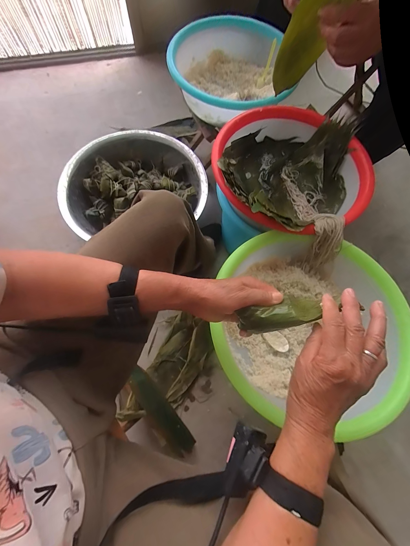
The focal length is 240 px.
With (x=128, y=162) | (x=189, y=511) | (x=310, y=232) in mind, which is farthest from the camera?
(x=128, y=162)

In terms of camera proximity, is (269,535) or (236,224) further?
(236,224)

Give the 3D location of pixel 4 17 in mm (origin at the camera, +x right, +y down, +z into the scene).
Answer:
(-950, -1209, 1155)

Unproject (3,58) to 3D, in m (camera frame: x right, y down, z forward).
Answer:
(-1.067, -1.140, 1.293)

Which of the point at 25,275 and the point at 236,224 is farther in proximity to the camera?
the point at 236,224

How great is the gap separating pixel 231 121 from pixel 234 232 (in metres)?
0.304

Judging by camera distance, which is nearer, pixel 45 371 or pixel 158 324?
pixel 45 371

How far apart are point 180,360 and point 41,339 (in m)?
0.480

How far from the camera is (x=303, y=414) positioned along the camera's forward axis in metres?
0.261

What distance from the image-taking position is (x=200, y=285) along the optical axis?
316 millimetres

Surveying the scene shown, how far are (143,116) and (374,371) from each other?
150.0cm

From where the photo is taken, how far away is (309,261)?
1.829ft

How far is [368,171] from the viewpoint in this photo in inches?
22.85

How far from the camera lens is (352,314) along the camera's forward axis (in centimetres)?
27.9

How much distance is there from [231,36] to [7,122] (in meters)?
1.029

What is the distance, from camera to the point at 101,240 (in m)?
0.360

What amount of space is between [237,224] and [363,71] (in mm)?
964

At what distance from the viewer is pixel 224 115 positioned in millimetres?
703

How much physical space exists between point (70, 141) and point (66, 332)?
1114 millimetres

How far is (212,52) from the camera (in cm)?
81.2

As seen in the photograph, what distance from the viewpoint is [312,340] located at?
0.302m

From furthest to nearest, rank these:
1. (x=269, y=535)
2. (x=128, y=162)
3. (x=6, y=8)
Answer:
1. (x=6, y=8)
2. (x=128, y=162)
3. (x=269, y=535)

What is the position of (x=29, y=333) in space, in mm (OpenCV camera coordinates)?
(-238, 82, 331)
